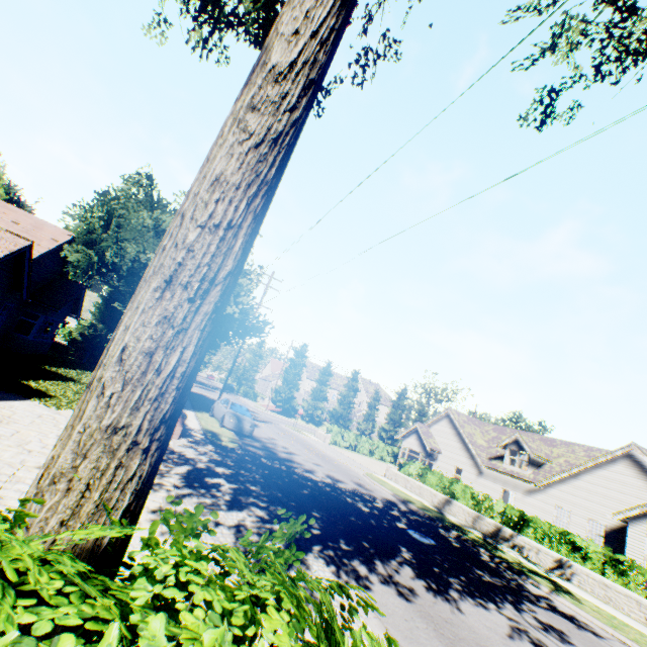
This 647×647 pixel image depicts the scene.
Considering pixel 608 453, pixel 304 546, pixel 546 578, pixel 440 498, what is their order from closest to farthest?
pixel 304 546, pixel 546 578, pixel 440 498, pixel 608 453

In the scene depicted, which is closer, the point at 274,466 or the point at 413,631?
the point at 413,631

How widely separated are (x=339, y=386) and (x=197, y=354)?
7605cm

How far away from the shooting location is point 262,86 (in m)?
2.14

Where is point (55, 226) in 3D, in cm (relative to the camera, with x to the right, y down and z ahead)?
(-1657, -596, 1997)

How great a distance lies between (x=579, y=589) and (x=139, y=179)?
30006 millimetres

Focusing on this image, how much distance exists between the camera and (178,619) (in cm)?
155

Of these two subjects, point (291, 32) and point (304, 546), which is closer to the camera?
point (291, 32)

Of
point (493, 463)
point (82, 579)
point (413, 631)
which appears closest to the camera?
point (82, 579)

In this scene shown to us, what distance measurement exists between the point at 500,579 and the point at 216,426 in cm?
1486

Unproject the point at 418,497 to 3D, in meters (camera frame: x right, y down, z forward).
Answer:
(5.86, 10.81, 20.05)

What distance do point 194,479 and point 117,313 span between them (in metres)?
22.9

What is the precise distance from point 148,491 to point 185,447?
459 inches

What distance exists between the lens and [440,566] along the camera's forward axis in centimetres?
955

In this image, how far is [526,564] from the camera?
43.5ft

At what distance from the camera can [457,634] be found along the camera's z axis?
6.16 m

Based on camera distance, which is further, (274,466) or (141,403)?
(274,466)

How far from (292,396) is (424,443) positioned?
25451 mm

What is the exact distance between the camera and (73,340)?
82.7 ft

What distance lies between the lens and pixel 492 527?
16406 millimetres

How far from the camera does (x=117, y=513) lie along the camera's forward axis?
5.68ft

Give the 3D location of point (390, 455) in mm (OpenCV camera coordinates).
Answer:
(7975, 15650, 38375)

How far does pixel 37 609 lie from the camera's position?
101 centimetres
